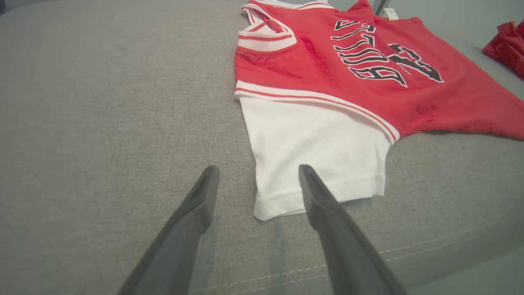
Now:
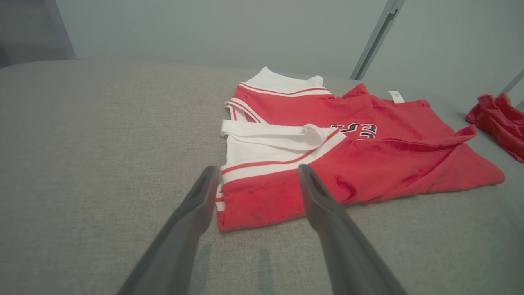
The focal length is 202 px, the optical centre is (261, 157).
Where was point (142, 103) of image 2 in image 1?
[154, 20]
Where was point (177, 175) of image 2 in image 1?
[190, 69]
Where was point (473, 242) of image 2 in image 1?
[477, 141]
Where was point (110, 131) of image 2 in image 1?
[127, 38]
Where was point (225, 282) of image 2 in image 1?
[236, 144]
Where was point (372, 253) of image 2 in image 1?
on the gripper
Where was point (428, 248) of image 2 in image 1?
[430, 139]
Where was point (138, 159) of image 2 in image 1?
[154, 57]
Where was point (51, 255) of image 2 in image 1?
[84, 119]
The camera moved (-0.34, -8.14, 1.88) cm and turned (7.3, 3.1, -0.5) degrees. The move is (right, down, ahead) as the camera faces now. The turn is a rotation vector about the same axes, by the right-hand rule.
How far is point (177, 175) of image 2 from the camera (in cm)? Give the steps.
Same point in image 1: (190, 69)
Lens distortion: small
Without the rotation = (190, 69) rotated by (-7.3, -3.1, 0.5) degrees = (182, 96)
Disparity in y = 96 - 175 = -79 px
Pixels from centre = 96 - 157 = -61 px
Depth = (focal length × move down - pixels from centre × move ahead) / disparity = (202 × (-8.14) - (-61) × 1.88) / (-79) = (-1644.28 - (-114.68)) / (-79) = -1529.6 / (-79) = 19.4 cm
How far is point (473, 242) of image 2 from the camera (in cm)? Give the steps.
Same point in image 1: (477, 141)
Lens distortion: too large to triangulate
Depth ≈ 20.9 cm
